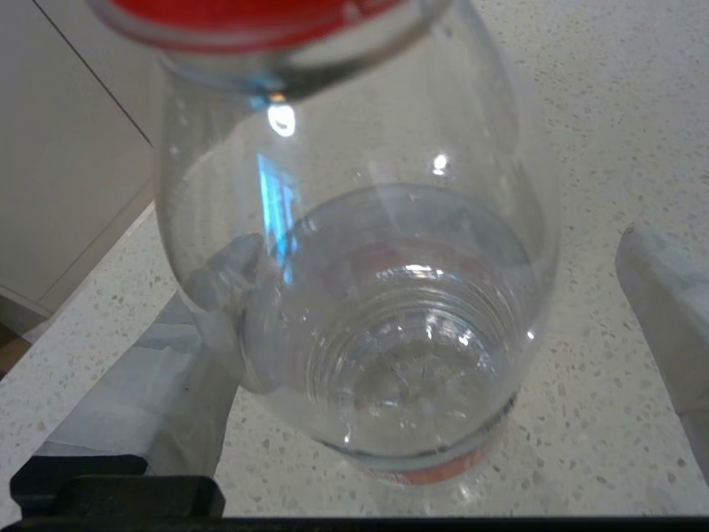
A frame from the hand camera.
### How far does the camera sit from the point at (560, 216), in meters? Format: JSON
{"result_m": 0.246}

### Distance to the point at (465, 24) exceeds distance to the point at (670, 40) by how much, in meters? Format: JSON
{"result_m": 0.051}

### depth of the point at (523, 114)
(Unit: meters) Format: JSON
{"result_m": 0.291}

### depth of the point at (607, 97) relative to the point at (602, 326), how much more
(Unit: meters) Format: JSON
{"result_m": 0.070}

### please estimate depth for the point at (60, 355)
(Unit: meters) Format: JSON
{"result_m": 0.274}

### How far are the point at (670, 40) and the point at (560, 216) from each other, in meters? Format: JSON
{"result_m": 0.162}

